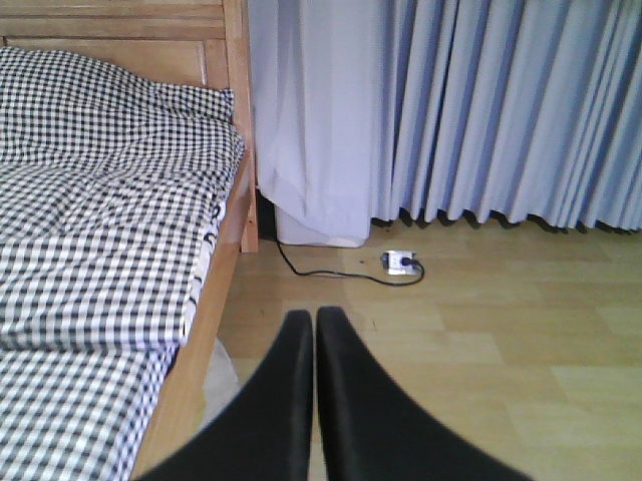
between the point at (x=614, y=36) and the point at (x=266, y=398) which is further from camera the point at (x=614, y=36)
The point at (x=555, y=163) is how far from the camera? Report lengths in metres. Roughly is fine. ~1.9 m
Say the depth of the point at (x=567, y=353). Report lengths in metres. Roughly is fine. ~1.4 m
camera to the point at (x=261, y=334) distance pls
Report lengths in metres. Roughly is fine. ~1.4 m
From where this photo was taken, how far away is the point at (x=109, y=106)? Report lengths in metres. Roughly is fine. ~1.3 m
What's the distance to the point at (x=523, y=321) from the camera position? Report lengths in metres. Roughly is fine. ~1.5 m
